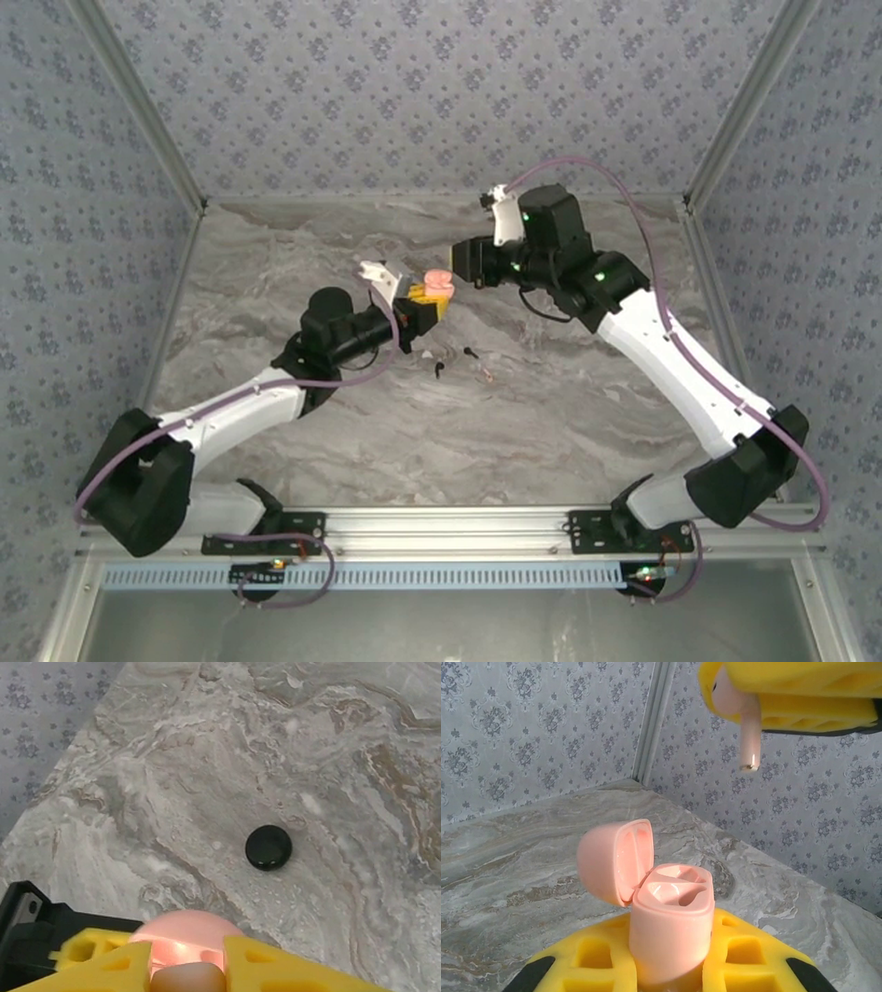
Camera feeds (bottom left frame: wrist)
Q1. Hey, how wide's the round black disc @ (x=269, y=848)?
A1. 48 mm

